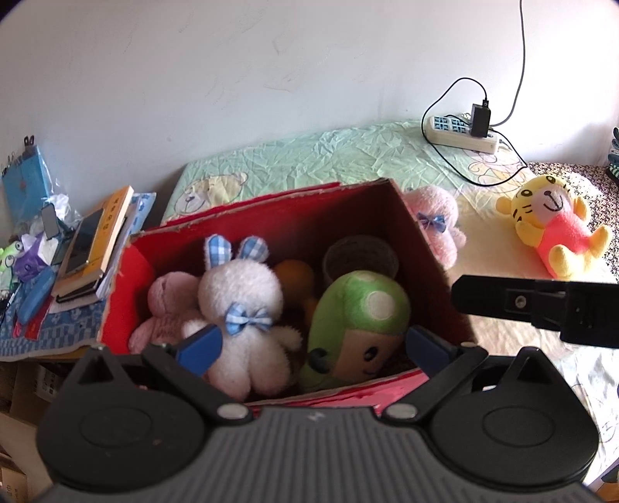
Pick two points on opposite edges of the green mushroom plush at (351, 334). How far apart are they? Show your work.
Actual span: about 7.2 cm
Edge pixels: (311, 325), (399, 346)
Span in pixels = sqrt((399 - 311)^2 + (346 - 325)^2) = 90 px
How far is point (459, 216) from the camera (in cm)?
41.2
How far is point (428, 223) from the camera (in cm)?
34.5
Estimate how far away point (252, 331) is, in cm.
22.1
